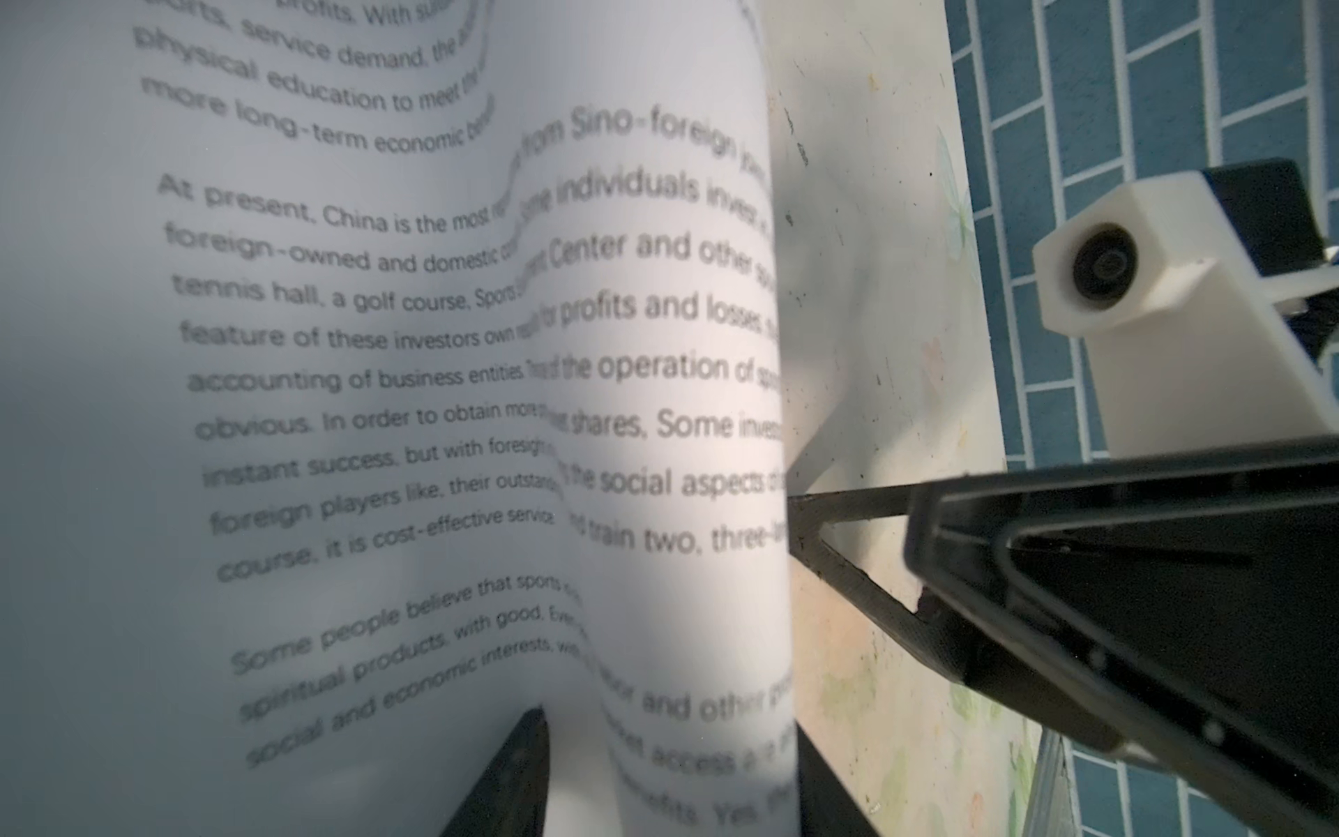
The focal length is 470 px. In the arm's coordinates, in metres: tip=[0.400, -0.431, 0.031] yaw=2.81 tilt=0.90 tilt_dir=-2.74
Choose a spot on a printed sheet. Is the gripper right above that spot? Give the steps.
Printed sheet: at (326, 434)
Where the gripper would land: (586, 693)
Offset right in the picture ~ -0.052 m
Offset up in the picture ~ 0.053 m
Picture right, in the arm's axes = (cos(yaw), sin(yaw)) = (cos(2.81), sin(2.81)) = (-0.946, 0.326)
Picture up, in the arm's axes = (-sin(yaw), cos(yaw)) = (-0.326, -0.946)
Move = offset right * picture right + offset up * picture up = -0.052 * (-0.946, 0.326) + 0.053 * (-0.326, -0.946) = (0.032, -0.067) m
Goal = tip + move = (0.400, -0.431) + (0.032, -0.067) = (0.432, -0.498) m
Distance to move = sqrt(0.032**2 + (-0.067)**2) = 0.074 m
Lined up (within 0.02 m)? 0.074 >= 0.02, so no
